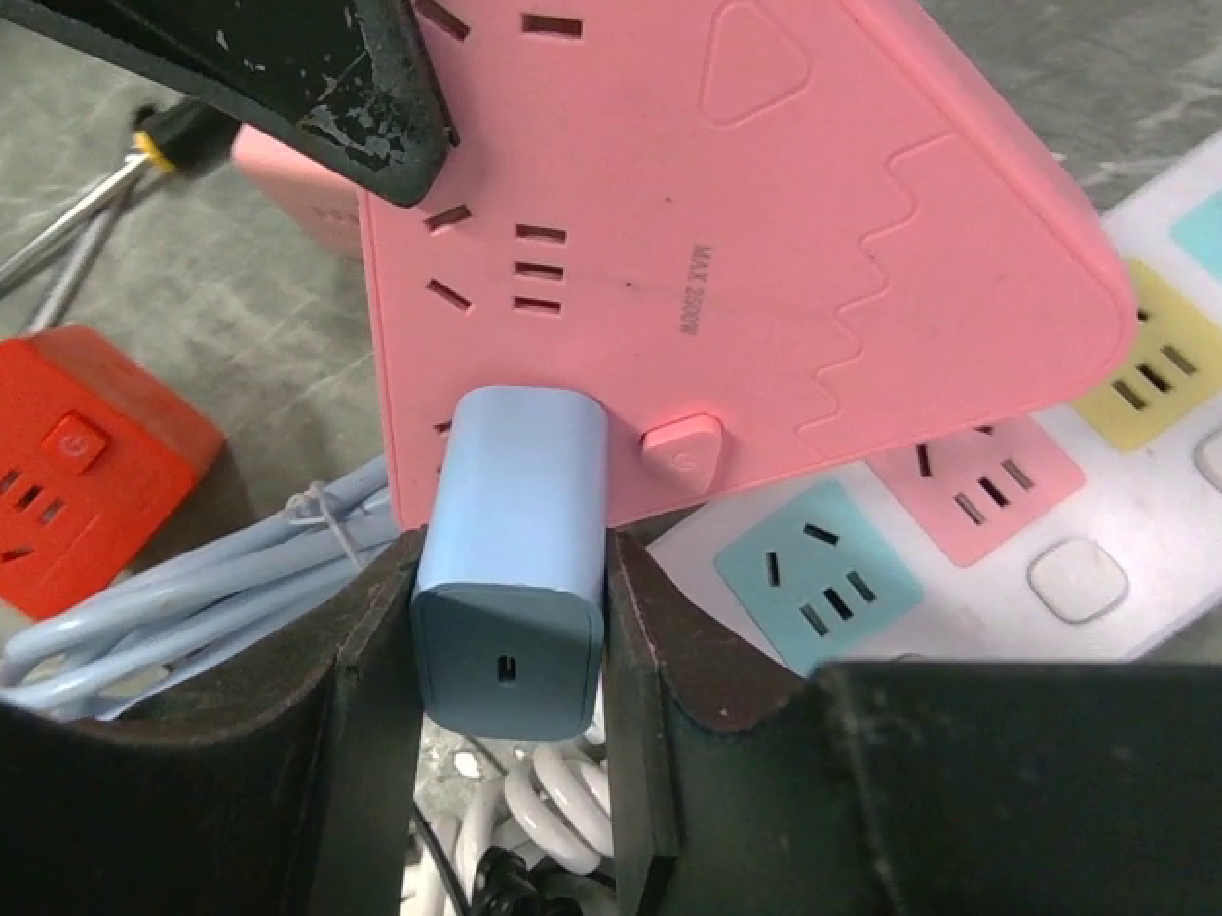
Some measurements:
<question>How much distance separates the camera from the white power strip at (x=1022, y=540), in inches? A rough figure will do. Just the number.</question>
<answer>7</answer>
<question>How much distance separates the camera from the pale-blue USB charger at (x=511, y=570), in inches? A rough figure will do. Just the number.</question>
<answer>4</answer>
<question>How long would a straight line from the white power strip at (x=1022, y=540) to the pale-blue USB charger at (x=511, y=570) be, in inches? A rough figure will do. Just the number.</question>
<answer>5</answer>
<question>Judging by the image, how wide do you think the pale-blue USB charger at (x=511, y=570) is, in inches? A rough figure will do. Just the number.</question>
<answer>1</answer>
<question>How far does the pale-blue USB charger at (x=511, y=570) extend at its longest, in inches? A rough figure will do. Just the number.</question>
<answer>2</answer>
